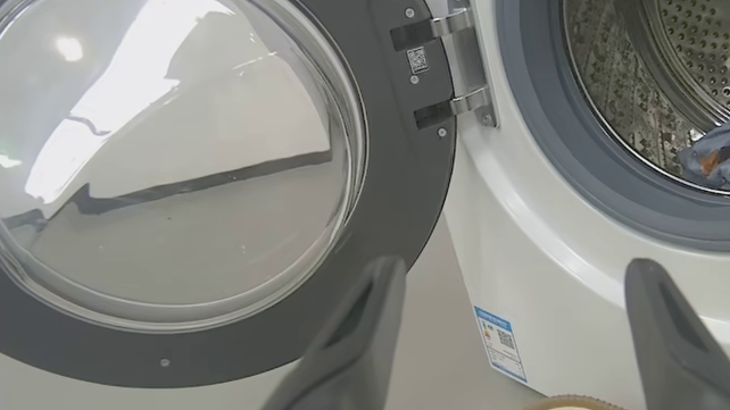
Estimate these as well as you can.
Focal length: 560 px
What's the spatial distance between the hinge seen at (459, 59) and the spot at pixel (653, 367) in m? 0.484 m
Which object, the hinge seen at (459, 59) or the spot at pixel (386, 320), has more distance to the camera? The hinge seen at (459, 59)
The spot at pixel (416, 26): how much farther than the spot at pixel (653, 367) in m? 0.423 m
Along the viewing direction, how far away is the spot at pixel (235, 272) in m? 0.533 m
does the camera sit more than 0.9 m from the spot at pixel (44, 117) No
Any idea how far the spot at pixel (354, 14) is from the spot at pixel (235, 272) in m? 0.248 m
